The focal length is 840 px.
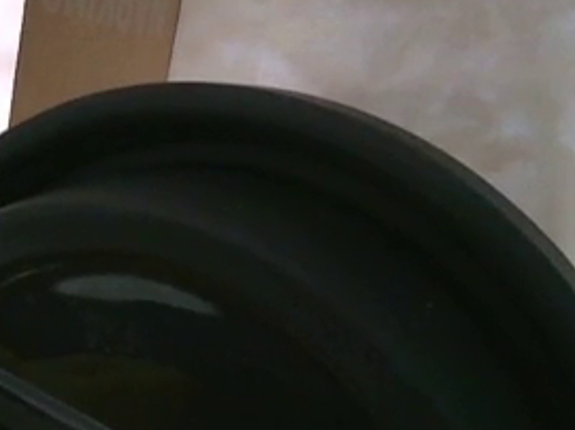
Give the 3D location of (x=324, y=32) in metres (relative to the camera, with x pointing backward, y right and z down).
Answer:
(-0.185, 0.008, -0.041)

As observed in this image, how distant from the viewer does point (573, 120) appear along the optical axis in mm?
171

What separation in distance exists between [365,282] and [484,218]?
12mm

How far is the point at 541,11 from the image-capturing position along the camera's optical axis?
0.560ft

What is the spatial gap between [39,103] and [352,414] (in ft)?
0.351

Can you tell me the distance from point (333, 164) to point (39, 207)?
0.080ft

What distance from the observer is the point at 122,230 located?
0.204 feet

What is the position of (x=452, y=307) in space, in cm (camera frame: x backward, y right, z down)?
(-6.9, 1.3, 0.7)

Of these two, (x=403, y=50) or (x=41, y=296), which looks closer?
(x=41, y=296)

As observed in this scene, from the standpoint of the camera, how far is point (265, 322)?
0.204ft

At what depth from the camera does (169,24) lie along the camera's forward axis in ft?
0.627

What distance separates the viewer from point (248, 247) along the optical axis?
6.0cm

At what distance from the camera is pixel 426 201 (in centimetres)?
6.9

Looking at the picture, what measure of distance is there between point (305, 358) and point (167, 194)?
1.6 centimetres

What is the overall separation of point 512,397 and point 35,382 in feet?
0.127

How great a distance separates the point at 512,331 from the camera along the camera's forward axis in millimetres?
70

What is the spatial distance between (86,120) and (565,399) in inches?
1.88

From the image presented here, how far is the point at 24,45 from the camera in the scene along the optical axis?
5.60 inches

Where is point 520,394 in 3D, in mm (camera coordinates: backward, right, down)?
(-70, 19, 14)

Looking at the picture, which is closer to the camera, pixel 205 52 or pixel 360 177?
pixel 360 177

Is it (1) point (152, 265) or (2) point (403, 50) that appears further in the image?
(2) point (403, 50)
